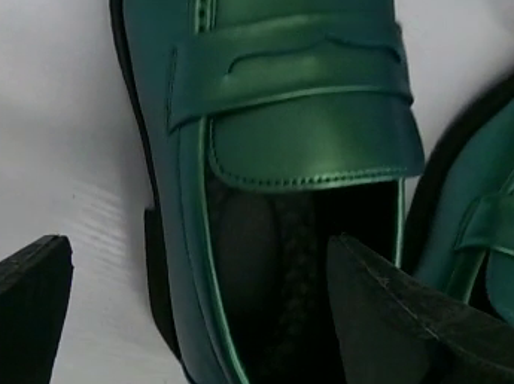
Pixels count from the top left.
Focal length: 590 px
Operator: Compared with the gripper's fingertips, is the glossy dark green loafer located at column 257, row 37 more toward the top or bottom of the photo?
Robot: top
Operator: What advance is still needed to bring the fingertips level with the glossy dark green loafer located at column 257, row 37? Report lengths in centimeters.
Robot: 7.7 centimetres
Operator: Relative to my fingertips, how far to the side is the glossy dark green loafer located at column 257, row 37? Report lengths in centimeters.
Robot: right: 1.8 centimetres
